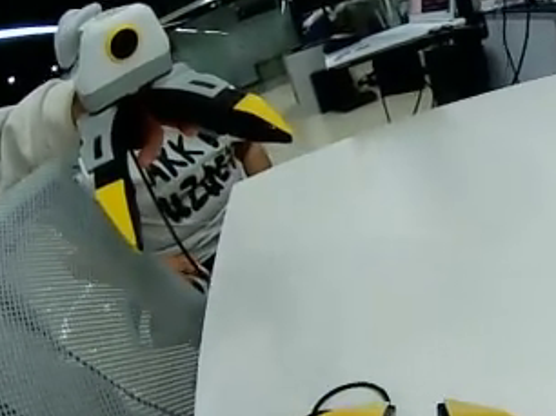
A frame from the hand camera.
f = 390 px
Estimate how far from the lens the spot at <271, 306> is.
291 mm
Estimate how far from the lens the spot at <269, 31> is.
5190 mm
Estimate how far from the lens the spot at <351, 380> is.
198 mm
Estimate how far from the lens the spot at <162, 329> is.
305 mm
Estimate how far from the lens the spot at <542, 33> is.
1624 mm
